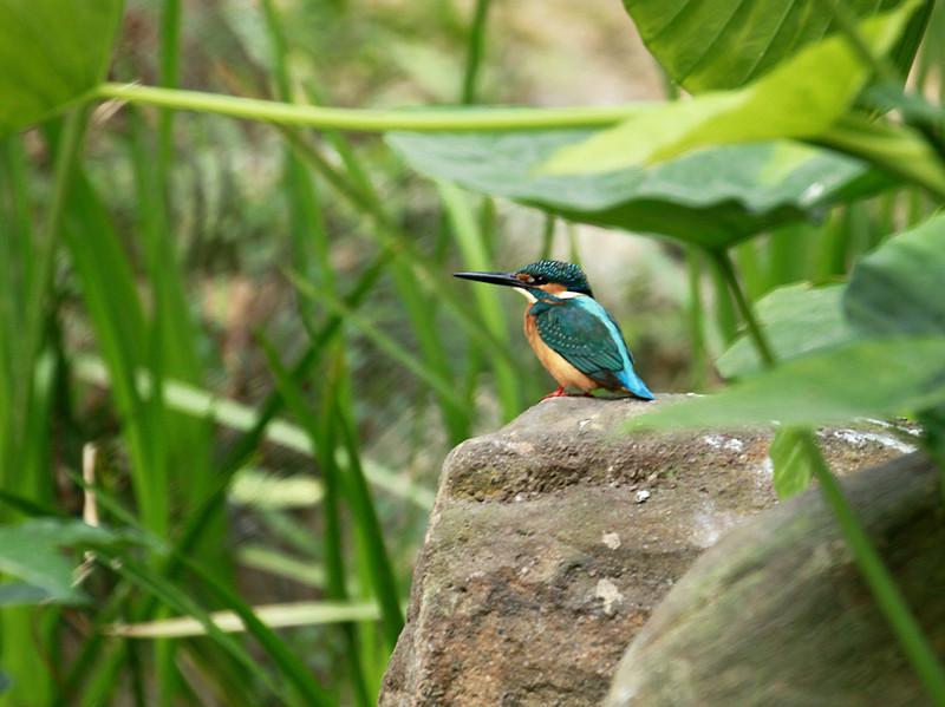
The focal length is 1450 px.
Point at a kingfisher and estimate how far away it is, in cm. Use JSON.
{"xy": [569, 328], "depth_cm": 59.7}
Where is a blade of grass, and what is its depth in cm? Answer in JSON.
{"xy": [236, 623], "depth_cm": 67.5}
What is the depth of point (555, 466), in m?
0.497
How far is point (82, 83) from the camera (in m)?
0.377
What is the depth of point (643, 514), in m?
0.485
